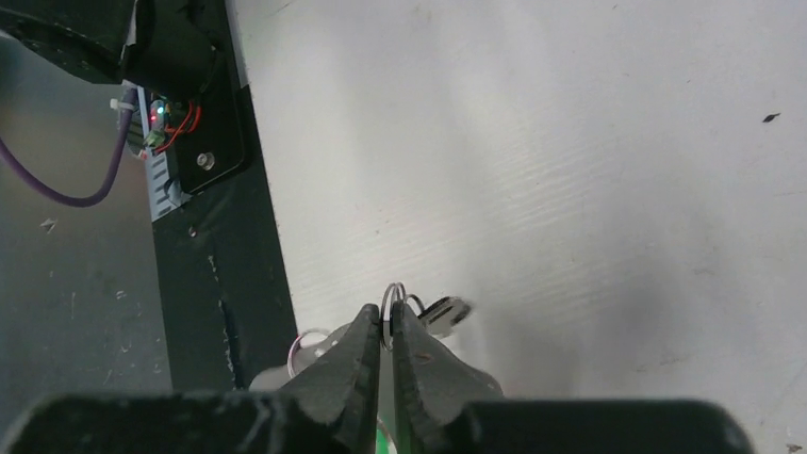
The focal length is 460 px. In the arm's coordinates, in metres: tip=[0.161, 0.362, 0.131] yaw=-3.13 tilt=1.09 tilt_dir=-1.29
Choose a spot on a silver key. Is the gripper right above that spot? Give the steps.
Silver key: pixel (446, 310)
Going straight down, the gripper lands at: (485, 318)
Error right in the image ≈ -0.018 m
Error up in the image ≈ 0.005 m
Image right, in the arm's axes = (cos(yaw), sin(yaw)) = (cos(-3.13), sin(-3.13)) = (-1.000, -0.012)
Image up, in the arm's axes = (-sin(yaw), cos(yaw)) = (0.012, -1.000)
Move = error right × image right + error up × image up = -0.018 × (-1.000, -0.012) + 0.005 × (0.012, -1.000) = (0.018, -0.005) m
New position = tip + move = (0.161, 0.362) + (0.018, -0.005) = (0.179, 0.357) m
Length of the move = √(0.018² + (-0.005)²) = 0.019 m
Lined up (within 0.02 m)? 0.019 < 0.02, so yes
